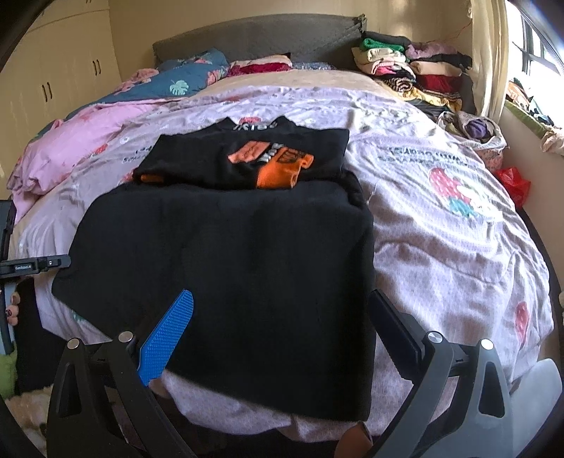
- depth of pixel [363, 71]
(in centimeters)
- 131.9 centimeters
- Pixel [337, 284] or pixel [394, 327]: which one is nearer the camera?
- pixel [394, 327]
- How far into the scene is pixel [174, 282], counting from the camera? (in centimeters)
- 18.5 centimeters
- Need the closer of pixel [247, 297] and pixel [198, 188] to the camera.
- pixel [247, 297]
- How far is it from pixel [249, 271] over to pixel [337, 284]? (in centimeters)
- 7.7 centimeters
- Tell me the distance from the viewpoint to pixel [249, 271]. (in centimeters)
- 18.9 centimeters
